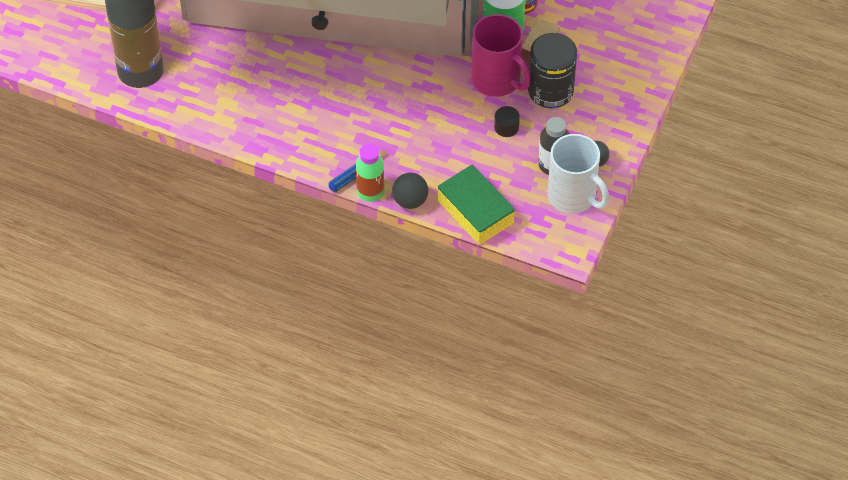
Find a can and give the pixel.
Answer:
[552, 70]

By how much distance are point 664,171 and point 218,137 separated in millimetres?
1145

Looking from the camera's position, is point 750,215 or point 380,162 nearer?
point 380,162

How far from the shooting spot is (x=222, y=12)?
12.659 ft

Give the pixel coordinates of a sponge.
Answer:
(475, 204)

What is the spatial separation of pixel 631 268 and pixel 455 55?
2.598 ft

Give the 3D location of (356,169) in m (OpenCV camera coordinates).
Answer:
(-0.105, -0.109, 3.661)

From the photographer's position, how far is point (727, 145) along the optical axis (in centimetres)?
463.4

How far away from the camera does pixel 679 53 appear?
3.873 meters

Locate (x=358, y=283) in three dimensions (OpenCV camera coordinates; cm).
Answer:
(-12.4, 8.2, 445.5)

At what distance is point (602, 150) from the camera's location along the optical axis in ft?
12.188

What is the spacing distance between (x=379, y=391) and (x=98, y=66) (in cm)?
85.8

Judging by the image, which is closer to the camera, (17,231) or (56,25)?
(56,25)

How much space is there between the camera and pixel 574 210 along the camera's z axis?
368.9 centimetres

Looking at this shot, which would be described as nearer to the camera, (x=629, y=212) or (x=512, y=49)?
(x=512, y=49)

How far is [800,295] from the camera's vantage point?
4.441 meters

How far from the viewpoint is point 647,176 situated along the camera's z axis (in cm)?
459.3

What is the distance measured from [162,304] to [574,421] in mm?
804

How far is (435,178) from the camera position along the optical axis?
3.734 meters
